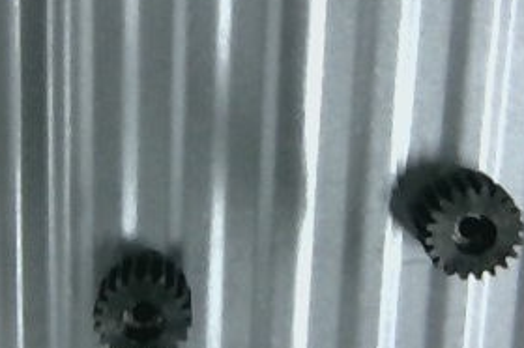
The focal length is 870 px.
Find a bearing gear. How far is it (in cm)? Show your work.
Position in the image: (143, 305)
Endpoints: (107, 346), (181, 272)
Span in the image = √((181 - 107)² + (346 - 272)²) = 105 px
Actual span ≈ 2.3 cm
Distance = focal length · actual span / span in the image = 870 · 2.3 / 105 = 19.1 cm
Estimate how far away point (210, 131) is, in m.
0.194
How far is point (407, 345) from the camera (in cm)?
20.4
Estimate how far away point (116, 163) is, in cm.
19.6
